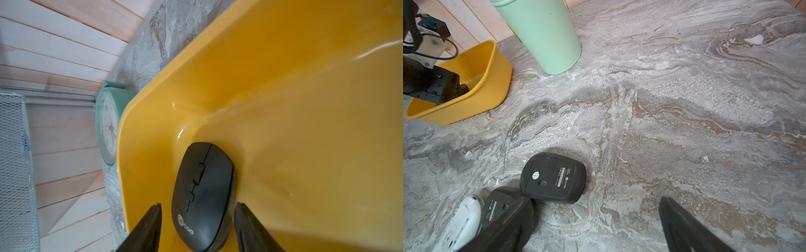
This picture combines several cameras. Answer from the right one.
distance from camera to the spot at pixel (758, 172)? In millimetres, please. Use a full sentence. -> The z-distance from the camera to the spot at pixel (758, 172) is 154 mm.
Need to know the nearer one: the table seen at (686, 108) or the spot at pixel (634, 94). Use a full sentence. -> Comparing the table seen at (686, 108) with the spot at pixel (634, 94), the nearer to the camera is the table seen at (686, 108).
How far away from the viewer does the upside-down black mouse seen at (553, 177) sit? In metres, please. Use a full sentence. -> The camera is separated from the upside-down black mouse seen at (553, 177) by 0.193 m.
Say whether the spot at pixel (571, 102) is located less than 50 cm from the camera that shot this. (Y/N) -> Y.
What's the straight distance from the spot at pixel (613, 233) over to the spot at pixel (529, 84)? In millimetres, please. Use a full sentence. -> Measured in 3D, the distance from the spot at pixel (613, 233) to the spot at pixel (529, 84) is 328 mm.
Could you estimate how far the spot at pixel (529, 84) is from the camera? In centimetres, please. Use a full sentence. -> The spot at pixel (529, 84) lies at roughly 34.1 cm from the camera.
